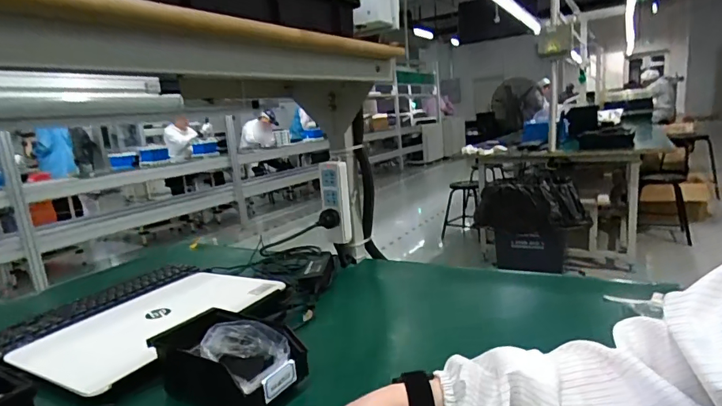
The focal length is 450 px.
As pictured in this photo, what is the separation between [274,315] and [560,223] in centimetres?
203.9

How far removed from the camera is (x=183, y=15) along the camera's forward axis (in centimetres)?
43.7

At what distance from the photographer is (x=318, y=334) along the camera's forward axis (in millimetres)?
705

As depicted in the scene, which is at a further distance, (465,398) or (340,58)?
(340,58)

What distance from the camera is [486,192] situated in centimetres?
271.6

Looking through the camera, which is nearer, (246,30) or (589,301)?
(246,30)

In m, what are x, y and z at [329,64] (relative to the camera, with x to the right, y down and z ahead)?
(-0.049, -0.213, 0.706)

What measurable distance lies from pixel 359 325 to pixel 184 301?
319 mm

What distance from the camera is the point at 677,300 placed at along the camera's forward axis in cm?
33.0

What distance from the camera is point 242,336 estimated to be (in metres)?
0.570

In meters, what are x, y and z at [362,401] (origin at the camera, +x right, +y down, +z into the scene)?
(0.000, 0.164, 0.370)

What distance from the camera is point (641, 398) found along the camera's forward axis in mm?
333

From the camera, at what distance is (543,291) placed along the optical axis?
771 millimetres

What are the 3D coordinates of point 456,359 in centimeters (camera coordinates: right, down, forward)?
(8.1, 13.4, 38.5)

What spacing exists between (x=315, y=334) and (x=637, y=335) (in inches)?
17.87

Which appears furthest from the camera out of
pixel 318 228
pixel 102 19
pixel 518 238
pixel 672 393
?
pixel 518 238

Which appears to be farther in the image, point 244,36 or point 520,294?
point 520,294

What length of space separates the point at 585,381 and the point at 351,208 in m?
0.652

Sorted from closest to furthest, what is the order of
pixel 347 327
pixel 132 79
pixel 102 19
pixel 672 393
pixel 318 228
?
pixel 672 393 < pixel 102 19 < pixel 132 79 < pixel 347 327 < pixel 318 228

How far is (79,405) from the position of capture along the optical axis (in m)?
0.532

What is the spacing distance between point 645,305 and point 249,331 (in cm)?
57.1

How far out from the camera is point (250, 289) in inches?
32.60

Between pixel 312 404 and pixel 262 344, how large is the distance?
0.316 feet
